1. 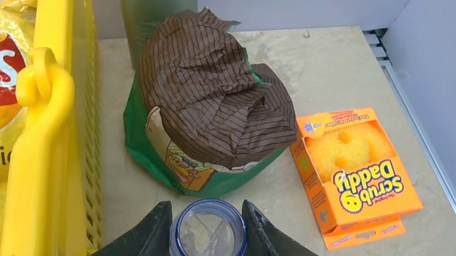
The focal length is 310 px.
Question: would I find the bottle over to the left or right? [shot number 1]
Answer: left

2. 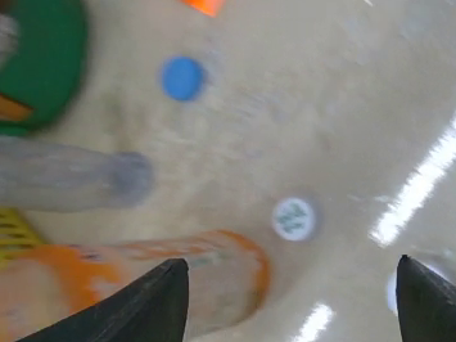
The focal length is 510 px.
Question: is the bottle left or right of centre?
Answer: left

